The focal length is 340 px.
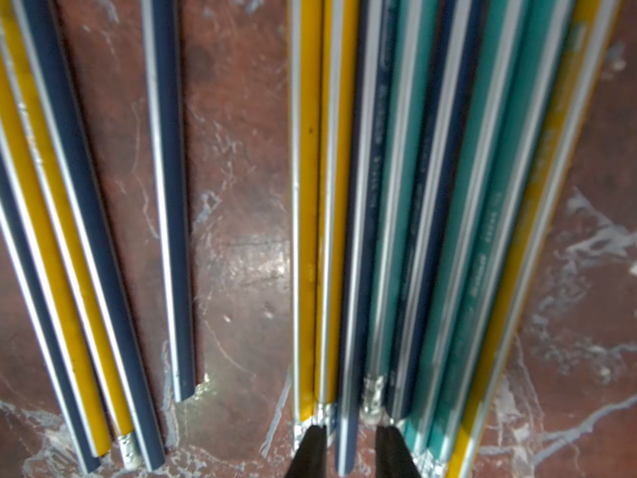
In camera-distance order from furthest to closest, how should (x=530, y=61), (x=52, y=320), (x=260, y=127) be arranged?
(x=52, y=320), (x=260, y=127), (x=530, y=61)

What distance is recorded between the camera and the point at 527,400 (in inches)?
3.71

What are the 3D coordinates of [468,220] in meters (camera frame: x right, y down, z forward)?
(0.035, -0.004, 0.075)

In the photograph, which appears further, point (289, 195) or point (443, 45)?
point (289, 195)

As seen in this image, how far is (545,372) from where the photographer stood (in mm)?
90

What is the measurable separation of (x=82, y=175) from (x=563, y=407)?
150 mm

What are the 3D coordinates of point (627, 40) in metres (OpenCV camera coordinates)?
(0.060, -0.036, 0.061)

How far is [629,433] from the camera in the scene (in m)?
0.089

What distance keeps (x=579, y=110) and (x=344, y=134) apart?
0.048 meters

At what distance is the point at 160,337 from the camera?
0.122 meters

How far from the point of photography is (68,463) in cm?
16.6

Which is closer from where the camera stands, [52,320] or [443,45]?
[443,45]

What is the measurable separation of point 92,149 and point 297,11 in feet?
0.227

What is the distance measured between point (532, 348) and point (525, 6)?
7.7 centimetres

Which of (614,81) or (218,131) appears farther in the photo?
(218,131)

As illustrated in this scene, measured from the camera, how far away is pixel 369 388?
0.100 metres

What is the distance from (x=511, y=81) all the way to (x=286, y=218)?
6.0 centimetres

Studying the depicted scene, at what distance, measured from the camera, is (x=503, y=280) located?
0.079 m

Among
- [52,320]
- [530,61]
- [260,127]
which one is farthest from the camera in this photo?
[52,320]

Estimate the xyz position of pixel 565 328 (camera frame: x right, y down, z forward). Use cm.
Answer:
(6.6, 2.2, 8.4)

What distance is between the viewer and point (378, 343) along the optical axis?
0.304ft

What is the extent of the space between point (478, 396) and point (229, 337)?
0.257ft

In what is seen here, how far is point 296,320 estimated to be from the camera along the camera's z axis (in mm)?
96
